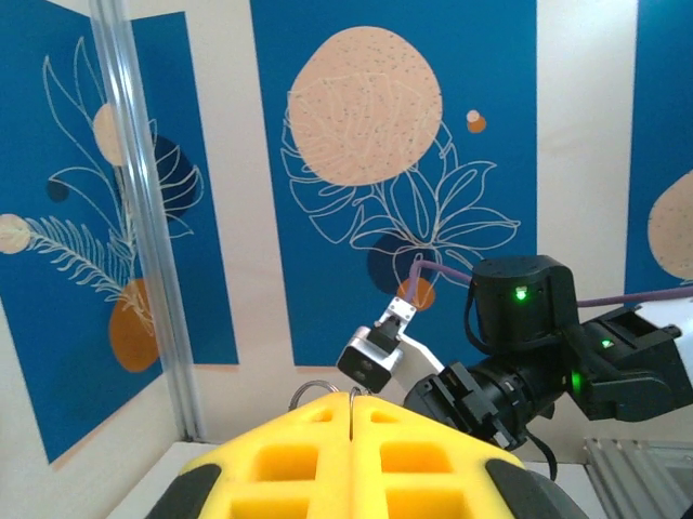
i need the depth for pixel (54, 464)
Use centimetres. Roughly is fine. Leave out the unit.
57
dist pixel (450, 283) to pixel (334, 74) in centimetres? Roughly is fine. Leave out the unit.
38
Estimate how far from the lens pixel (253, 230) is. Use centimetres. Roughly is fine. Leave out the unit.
74
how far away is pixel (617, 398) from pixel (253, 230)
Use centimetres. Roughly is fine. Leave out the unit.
59
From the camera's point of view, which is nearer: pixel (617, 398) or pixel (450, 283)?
pixel (617, 398)
